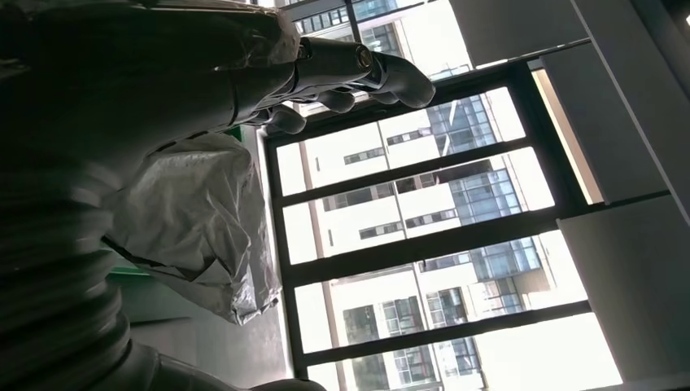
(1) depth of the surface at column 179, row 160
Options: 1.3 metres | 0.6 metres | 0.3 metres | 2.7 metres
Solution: 0.3 metres
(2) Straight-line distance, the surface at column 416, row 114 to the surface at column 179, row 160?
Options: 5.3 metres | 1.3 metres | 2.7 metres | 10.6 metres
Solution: 2.7 metres
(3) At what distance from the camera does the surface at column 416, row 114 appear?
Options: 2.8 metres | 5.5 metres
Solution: 2.8 metres
